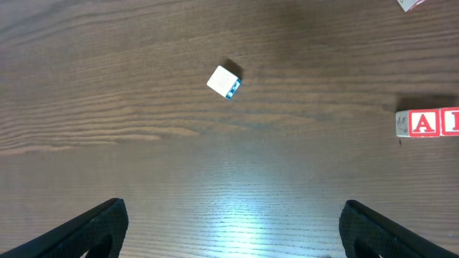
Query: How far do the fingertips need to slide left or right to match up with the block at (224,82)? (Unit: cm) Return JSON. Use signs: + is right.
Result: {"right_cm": -0.9}
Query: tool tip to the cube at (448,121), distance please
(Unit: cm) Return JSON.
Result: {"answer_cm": 27.8}
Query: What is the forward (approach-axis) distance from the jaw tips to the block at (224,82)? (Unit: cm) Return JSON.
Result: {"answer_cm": 22.2}
